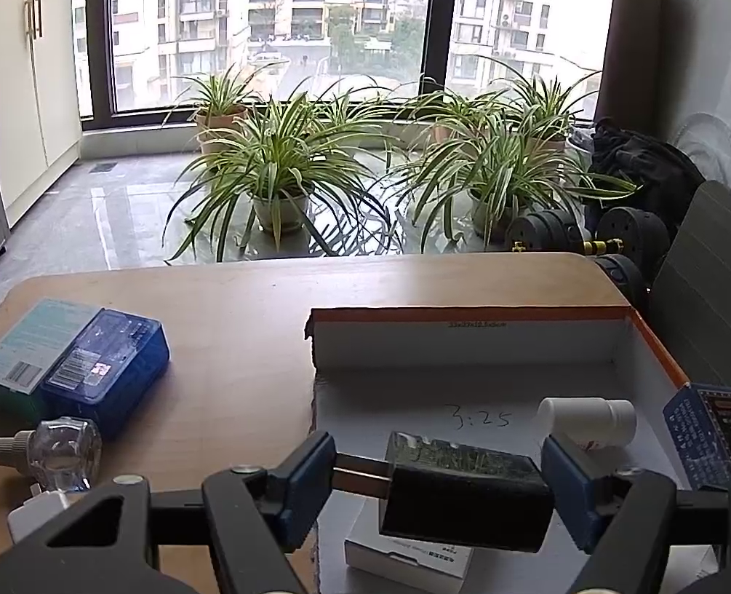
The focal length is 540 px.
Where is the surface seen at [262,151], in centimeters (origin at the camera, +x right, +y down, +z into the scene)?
(-23.7, -32.8, 118.8)

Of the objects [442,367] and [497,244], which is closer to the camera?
[442,367]

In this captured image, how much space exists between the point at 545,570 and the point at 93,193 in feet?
5.50

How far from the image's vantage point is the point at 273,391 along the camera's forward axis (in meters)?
0.35

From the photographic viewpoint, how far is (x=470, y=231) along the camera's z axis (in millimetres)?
1271

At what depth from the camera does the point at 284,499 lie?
0.10 metres

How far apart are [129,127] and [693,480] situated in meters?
2.01

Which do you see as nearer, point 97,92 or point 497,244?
point 497,244

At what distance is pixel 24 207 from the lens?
4.479ft

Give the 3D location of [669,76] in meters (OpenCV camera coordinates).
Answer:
(0.956, -0.733, 1.455)

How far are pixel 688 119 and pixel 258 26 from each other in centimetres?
142.7

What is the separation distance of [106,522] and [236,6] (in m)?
1.88

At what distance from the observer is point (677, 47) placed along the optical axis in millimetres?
1401

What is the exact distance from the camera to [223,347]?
0.39m

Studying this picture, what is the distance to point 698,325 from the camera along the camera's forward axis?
0.79m

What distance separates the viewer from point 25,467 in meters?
0.26

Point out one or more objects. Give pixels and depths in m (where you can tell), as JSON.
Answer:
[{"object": "held black block", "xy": [469, 504], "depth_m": 0.124}, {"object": "blue boxes", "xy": [73, 366], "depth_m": 0.318}, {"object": "glass bottle", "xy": [62, 453]}]
